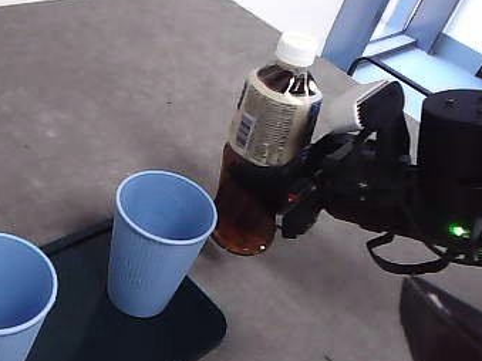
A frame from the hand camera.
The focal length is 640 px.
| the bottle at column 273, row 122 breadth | 6.6 centimetres |
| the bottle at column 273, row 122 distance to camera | 52.2 centimetres |
